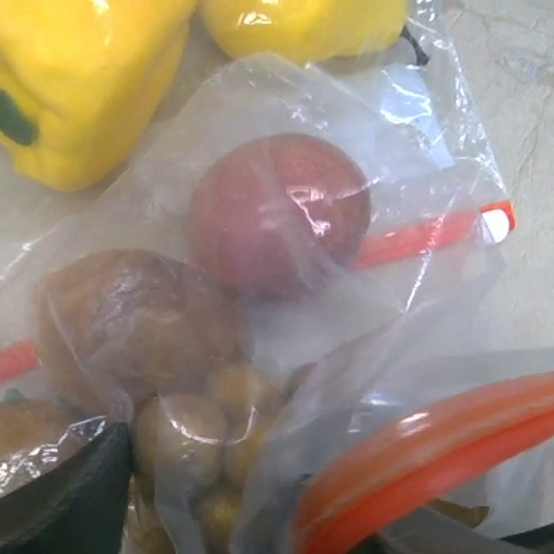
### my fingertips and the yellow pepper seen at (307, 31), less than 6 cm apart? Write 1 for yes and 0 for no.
0

